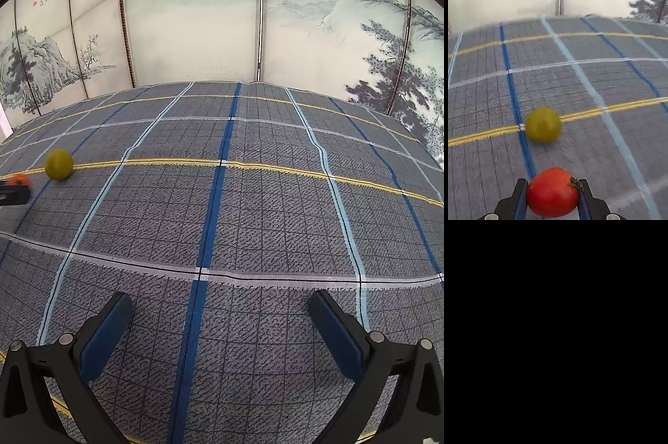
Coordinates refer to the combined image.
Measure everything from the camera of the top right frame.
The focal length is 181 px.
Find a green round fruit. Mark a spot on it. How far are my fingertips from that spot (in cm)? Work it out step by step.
Where the fingertips would meet: pixel (550, 183), depth ~ 13.1 cm
Green round fruit: pixel (543, 124), depth ~ 17.0 cm
Forward = object depth - fingertip depth = 17.0 - 13.1 = 3.9 cm
Right of the fingertips ~ -0.7 cm
Down from the fingertips ~ -4.6 cm
Total distance = sqrt(forward**2 + right**2 + down**2) = sqrt(3.9**2 + (-0.7)**2 + (-4.6)**2) = 6.1 cm
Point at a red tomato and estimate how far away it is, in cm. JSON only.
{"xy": [552, 193], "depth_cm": 10.4}
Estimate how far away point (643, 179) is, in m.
0.171
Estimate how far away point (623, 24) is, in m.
0.404
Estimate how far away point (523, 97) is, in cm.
22.9
